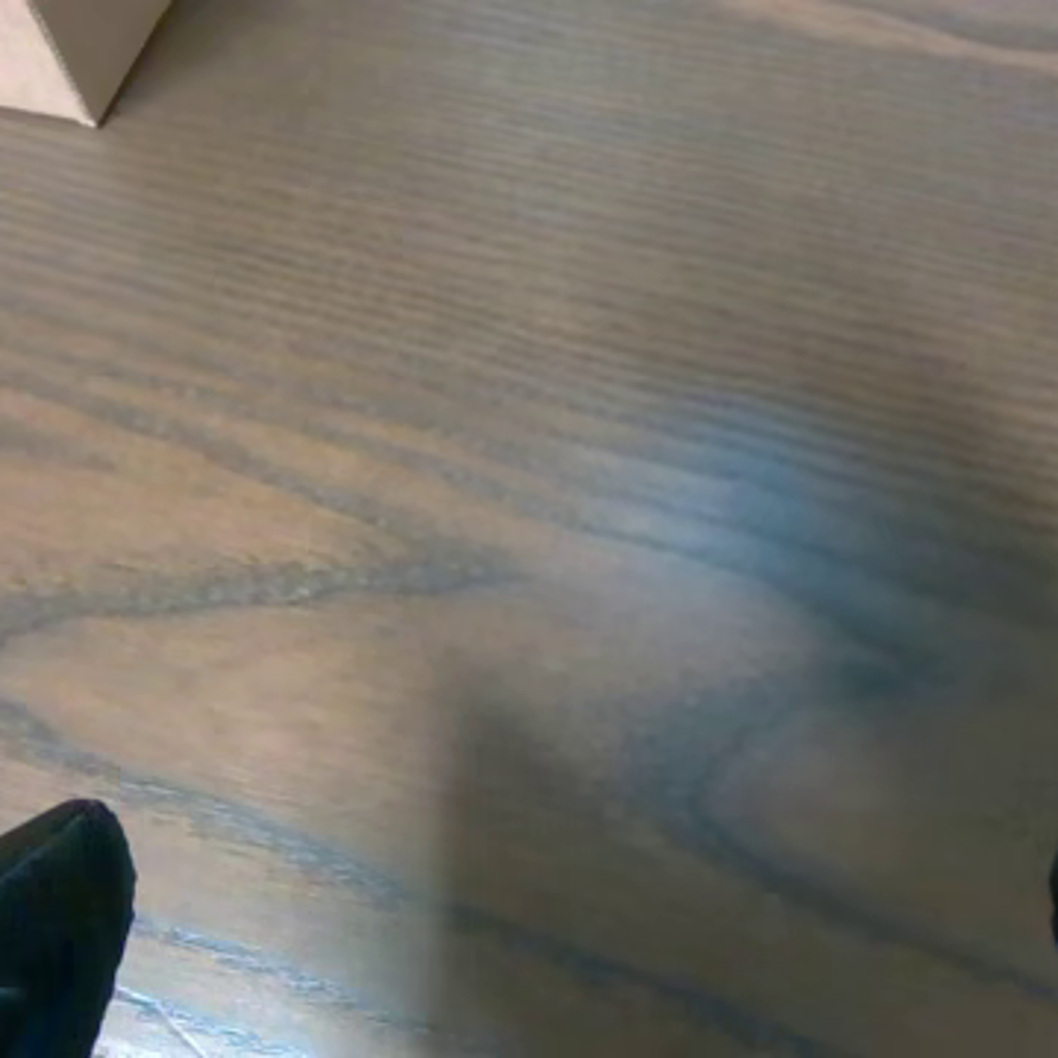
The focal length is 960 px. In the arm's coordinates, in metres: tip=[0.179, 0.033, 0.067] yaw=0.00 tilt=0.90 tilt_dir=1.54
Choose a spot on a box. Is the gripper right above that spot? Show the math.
Box: at (7, 54)
Spot straight below the gripper: (561, 930)
Offset right in the picture ~ -0.134 m
Offset up in the picture ~ 0.185 m
Picture right, in the arm's axes = (cos(yaw), sin(yaw)) = (cos(0.00), sin(0.00)) = (1.000, 0.000)
Picture up, in the arm's axes = (-sin(yaw), cos(yaw)) = (0.000, 1.000)
Move = offset right * picture right + offset up * picture up = -0.134 * (1.000, 0.000) + 0.185 * (0.000, 1.000) = (-0.134, 0.185) m
New position = tip + move = (0.179, 0.033) + (-0.134, 0.185) = (0.045, 0.218) m
Distance to move = sqrt((-0.134)**2 + 0.185**2) = 0.228 m
Lined up (within 0.02 m)? 0.228 >= 0.02, so no
